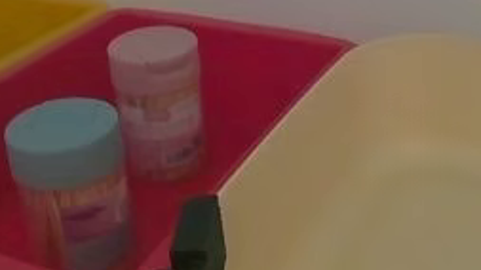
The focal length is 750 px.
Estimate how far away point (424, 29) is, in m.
0.51
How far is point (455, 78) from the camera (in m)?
0.44
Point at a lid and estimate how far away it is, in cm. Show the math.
Position in the image: (65, 143)
Edge pixels: (8, 153), (119, 134)
Apparent span = √((119 − 8)² + (153 − 134)²) = 113 px
Physical span ≈ 4.6 cm
Distance = focal length × physical span ÷ apparent span = 750 × 4.6 ÷ 113 = 30.5 cm
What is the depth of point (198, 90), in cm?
42.4
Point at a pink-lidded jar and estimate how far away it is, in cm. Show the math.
Position in the image: (153, 61)
Edge pixels: (151, 27), (164, 178)
Apparent span = √((164 − 151)² + (178 − 27)²) = 152 px
Physical span ≈ 8.6 cm
Distance = focal length × physical span ÷ apparent span = 750 × 8.6 ÷ 152 = 42.4 cm
